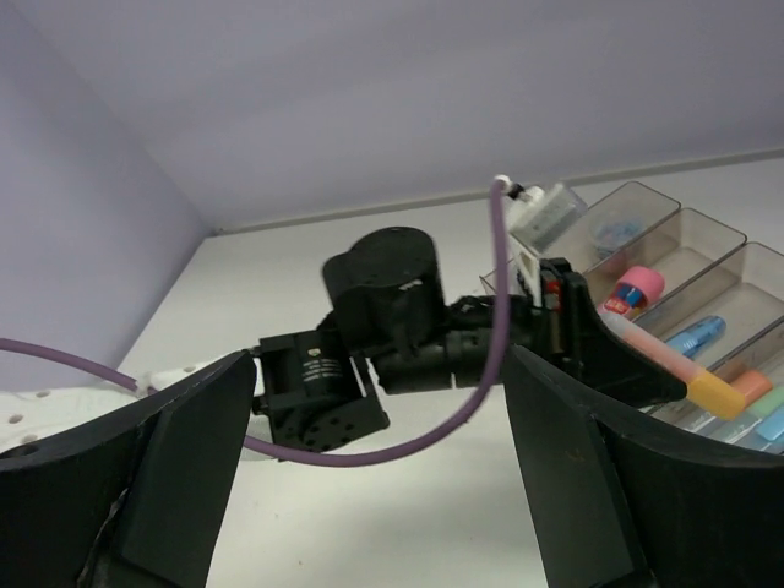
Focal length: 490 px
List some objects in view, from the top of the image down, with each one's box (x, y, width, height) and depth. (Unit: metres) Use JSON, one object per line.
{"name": "clear plastic organizer tray", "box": [583, 208, 163, 96], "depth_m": 0.552}
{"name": "clear plastic organizer tray", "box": [637, 243, 147, 127], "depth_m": 0.499}
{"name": "pink cap bottle", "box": [599, 266, 66, 54], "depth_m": 0.503}
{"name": "blue marker", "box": [665, 315, 61, 44], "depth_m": 0.474}

